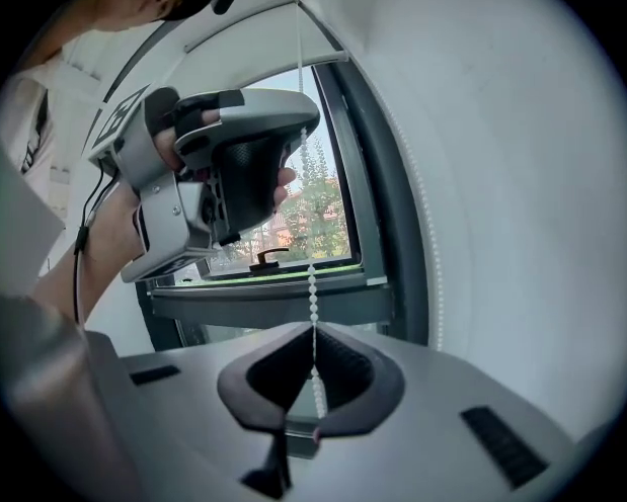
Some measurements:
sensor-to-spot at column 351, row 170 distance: 9.1 inches
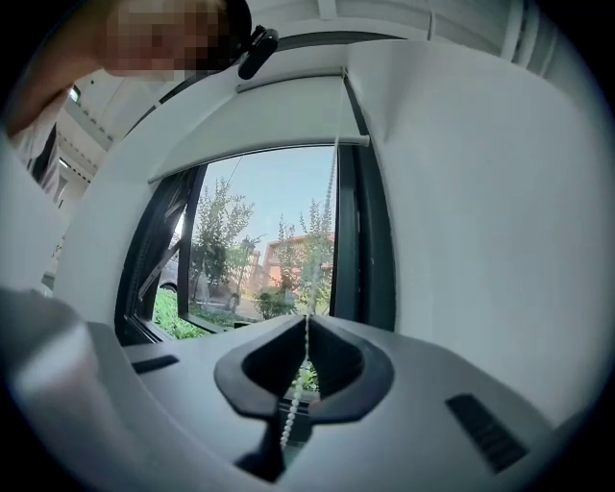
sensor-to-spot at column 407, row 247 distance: 6.2 inches
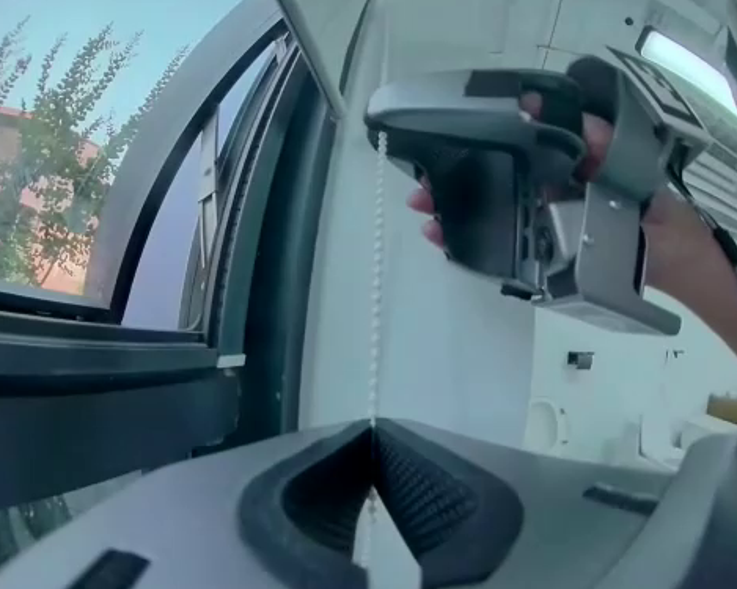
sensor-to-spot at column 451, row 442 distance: 3.1 inches
